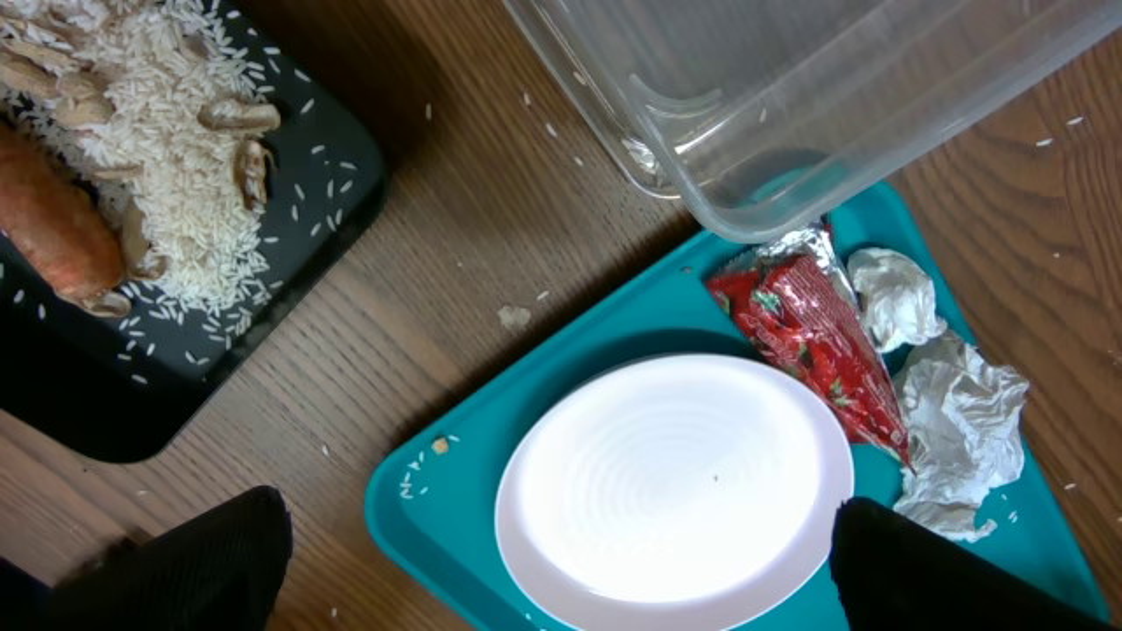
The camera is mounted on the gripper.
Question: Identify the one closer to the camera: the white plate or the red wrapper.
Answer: The red wrapper.

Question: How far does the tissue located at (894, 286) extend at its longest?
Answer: Around 4.6 cm.

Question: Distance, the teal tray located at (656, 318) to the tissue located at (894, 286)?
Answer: Around 10.5 cm.

